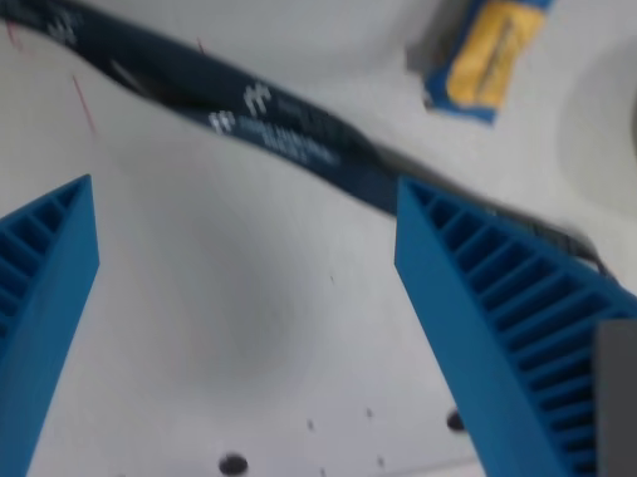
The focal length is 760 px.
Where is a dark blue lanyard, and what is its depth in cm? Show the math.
Position in the image: (202, 88)
Edges: (230, 136), (256, 78)
Span in the image = sqrt((256 - 230)^2 + (136 - 78)^2) = 64 px
True span: about 3.2 cm
Depth = focal length * true span / span in the image = 760 * 3.2 / 64 = 38.0 cm
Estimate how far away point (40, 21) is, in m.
0.358
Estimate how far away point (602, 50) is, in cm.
37.0
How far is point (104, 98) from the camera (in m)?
0.378
